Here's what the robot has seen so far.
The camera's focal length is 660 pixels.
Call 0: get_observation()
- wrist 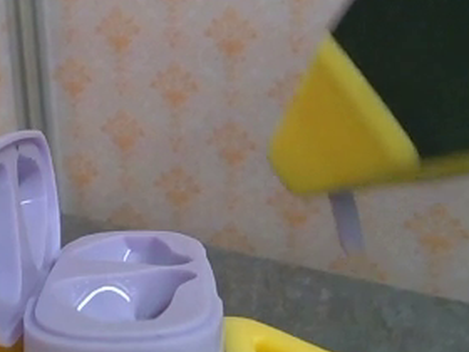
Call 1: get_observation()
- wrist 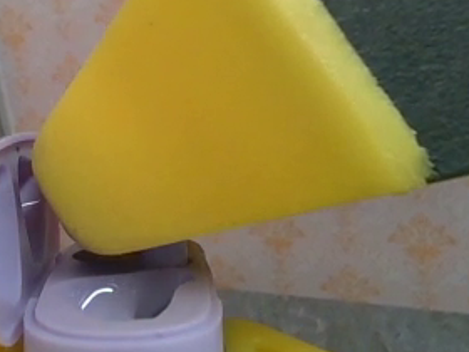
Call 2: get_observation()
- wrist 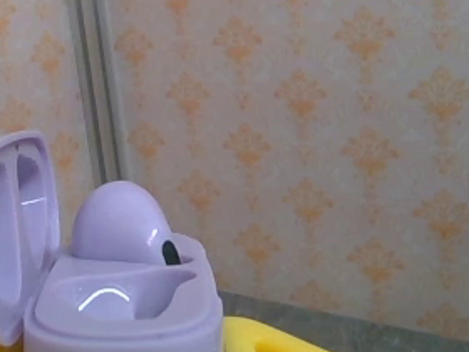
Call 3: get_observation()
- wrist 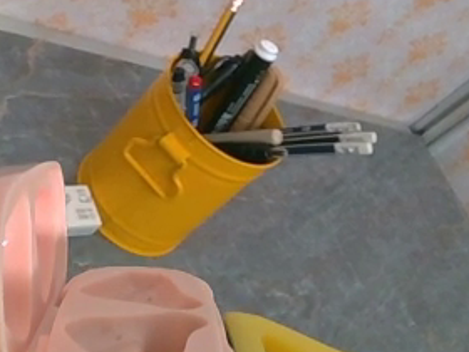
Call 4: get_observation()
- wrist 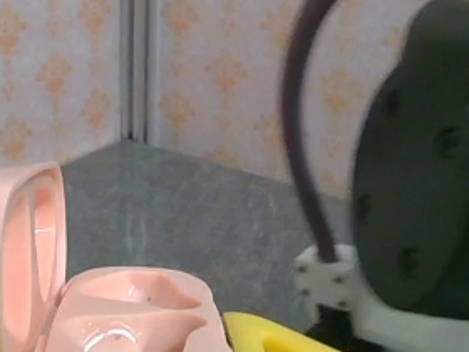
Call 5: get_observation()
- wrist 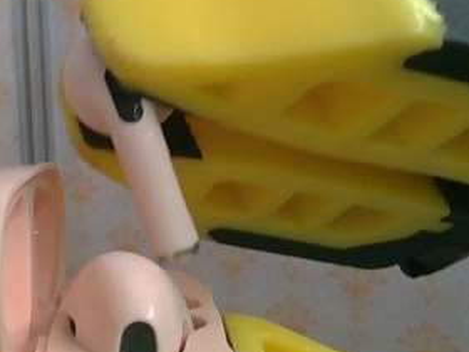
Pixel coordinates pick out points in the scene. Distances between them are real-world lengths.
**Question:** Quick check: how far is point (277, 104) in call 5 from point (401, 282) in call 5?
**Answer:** 0.680 metres.

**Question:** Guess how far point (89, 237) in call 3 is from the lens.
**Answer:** 0.436 metres.

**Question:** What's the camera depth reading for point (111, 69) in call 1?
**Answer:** 0.066 metres.

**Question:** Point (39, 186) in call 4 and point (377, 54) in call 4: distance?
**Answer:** 0.664 metres.

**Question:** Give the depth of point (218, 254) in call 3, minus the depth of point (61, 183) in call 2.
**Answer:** -0.299 metres.

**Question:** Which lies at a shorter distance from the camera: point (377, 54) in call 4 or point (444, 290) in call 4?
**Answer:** Point (444, 290) in call 4.

